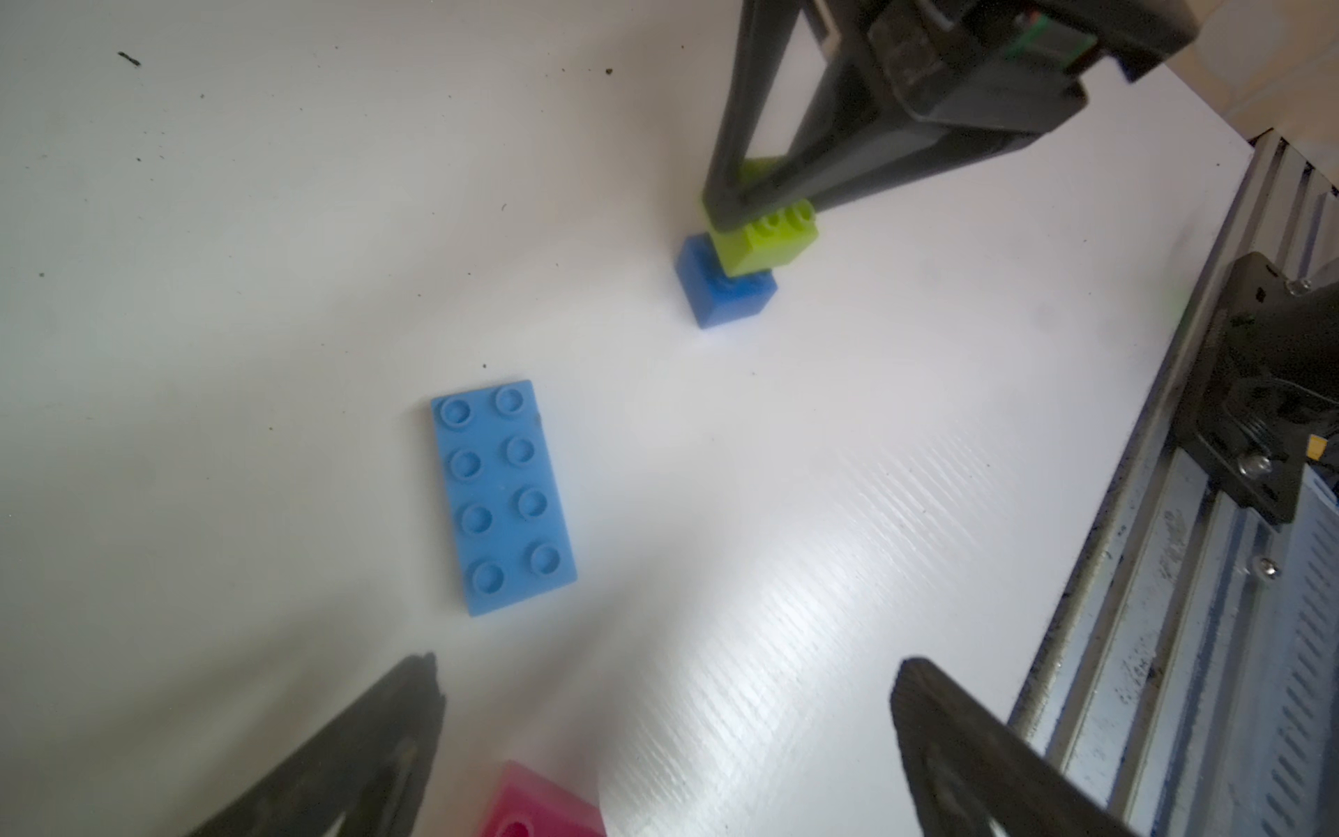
What is the real-world size of the blue brick seen at (513, 550) at its longest?
2.5 inches.

Checking: how far is the blue brick seen at (513, 550) from my camera right now?
5.5 inches.

